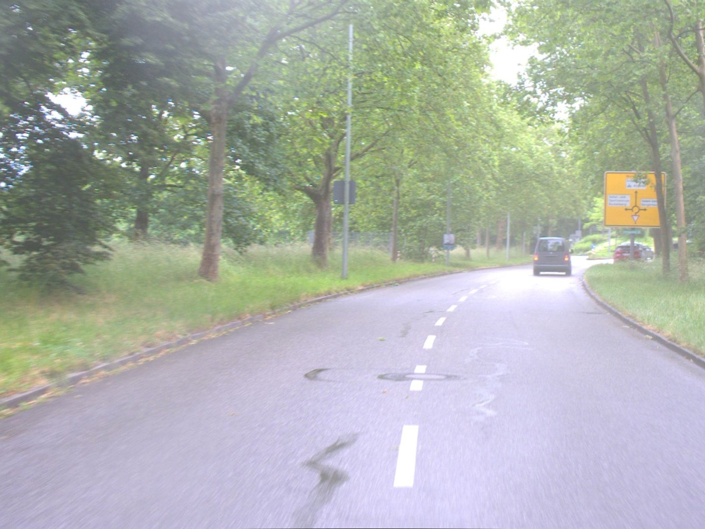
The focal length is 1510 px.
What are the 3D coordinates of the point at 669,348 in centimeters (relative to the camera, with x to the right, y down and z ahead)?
(449, 118, 2140)

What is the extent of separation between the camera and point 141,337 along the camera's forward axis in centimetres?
1876

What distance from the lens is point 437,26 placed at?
115 feet

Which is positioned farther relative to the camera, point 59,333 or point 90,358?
point 59,333

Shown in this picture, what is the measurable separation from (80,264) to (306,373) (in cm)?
1216

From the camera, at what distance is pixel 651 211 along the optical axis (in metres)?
68.4

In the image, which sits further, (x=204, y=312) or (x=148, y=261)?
(x=148, y=261)

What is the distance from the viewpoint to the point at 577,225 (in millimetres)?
68856

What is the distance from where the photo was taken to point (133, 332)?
1881 centimetres

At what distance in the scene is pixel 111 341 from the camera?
17.7 meters

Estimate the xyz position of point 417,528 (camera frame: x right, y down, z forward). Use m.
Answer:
(0.33, 1.34, 7.73)

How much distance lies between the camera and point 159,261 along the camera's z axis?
3463 cm

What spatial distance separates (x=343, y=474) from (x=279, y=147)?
4277 centimetres

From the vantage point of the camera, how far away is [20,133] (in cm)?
2860

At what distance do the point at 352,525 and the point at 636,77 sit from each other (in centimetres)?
4421

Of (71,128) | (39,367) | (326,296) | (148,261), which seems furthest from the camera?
(326,296)

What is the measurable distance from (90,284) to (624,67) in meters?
25.1

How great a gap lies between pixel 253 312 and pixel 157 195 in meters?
20.0

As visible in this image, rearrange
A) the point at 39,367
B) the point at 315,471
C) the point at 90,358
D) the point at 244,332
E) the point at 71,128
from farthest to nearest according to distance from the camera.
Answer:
the point at 71,128 → the point at 244,332 → the point at 90,358 → the point at 39,367 → the point at 315,471

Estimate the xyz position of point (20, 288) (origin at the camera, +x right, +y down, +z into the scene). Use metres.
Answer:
(-5.31, 0.37, 24.21)

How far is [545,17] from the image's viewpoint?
3919 cm

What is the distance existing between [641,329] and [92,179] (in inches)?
416

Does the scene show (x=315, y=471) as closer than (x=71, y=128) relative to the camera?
Yes
